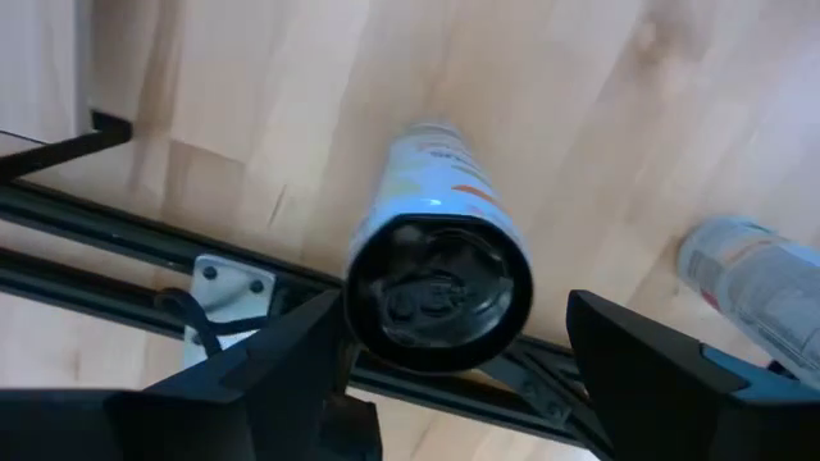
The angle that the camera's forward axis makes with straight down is 22°.
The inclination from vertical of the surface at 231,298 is 76°.
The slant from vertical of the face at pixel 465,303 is 86°.
